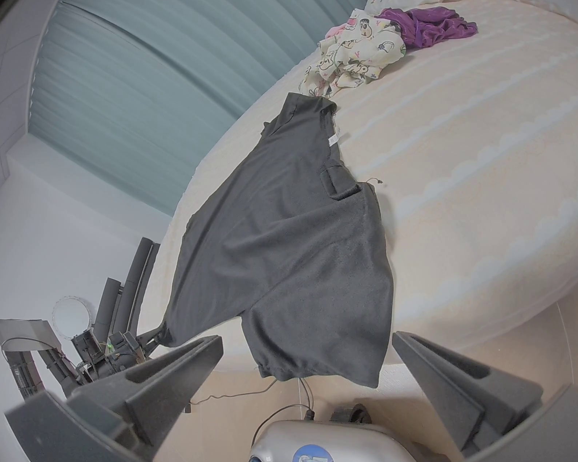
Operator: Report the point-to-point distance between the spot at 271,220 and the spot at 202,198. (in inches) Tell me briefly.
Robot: Best guess: 21.8 inches.
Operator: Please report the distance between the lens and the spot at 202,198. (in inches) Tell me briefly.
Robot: Depth: 28.1 inches.
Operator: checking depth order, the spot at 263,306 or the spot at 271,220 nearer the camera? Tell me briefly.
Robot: The spot at 263,306 is nearer the lens.
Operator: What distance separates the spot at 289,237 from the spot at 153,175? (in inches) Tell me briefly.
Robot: Estimated: 96.9 inches.
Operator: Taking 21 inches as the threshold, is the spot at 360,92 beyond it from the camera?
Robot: nope
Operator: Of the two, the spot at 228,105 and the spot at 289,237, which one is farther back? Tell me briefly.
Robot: It's the spot at 228,105.
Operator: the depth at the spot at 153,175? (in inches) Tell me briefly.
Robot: It's roughly 76.7 inches from the lens.
